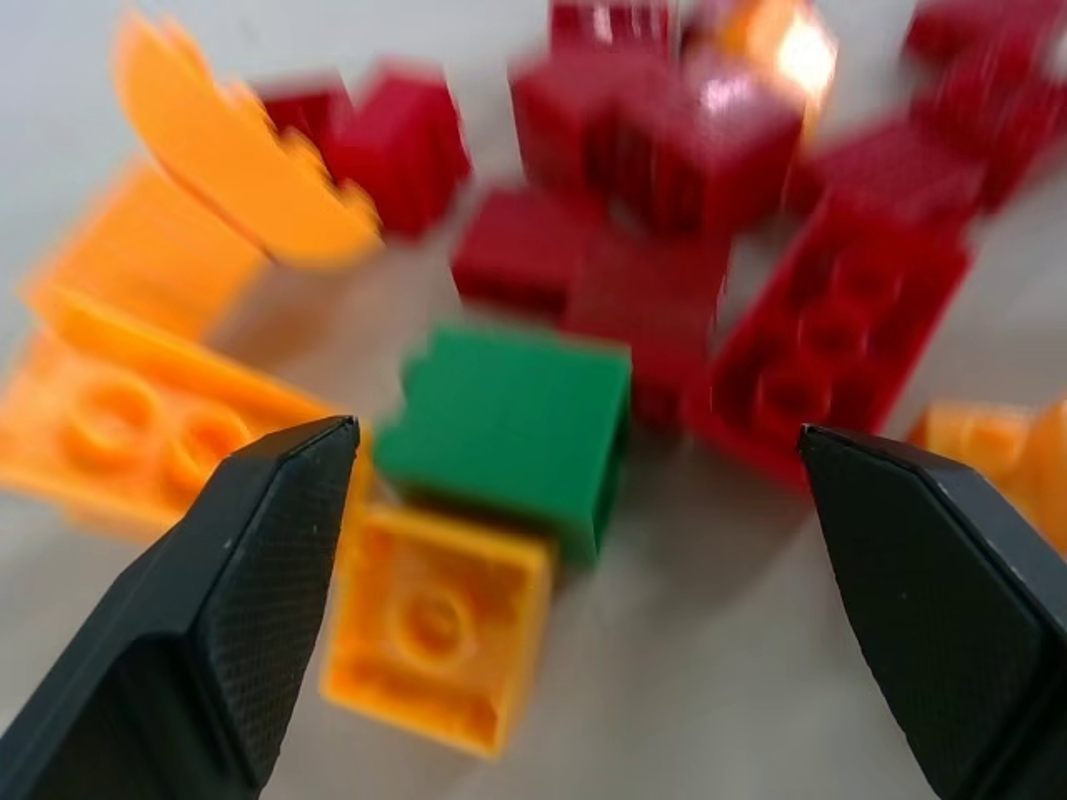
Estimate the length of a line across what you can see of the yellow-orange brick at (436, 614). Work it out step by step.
Real size ≈ 3.3 cm
Endpoints: (407, 727), (460, 521)
Size in the image = √((460 - 407)² + (727 - 521)²) = 213 px
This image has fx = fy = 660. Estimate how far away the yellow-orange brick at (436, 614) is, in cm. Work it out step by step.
Depth = focal length × real size / size in the image = 660 × 3.3 / 213 = 10.2 cm
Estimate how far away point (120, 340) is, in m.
0.110
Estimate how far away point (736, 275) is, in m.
0.158
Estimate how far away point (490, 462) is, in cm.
10.8
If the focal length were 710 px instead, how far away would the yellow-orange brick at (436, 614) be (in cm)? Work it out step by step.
Depth = focal length × real size / size in the image = 710 × 3.3 / 213 = 11.0 cm
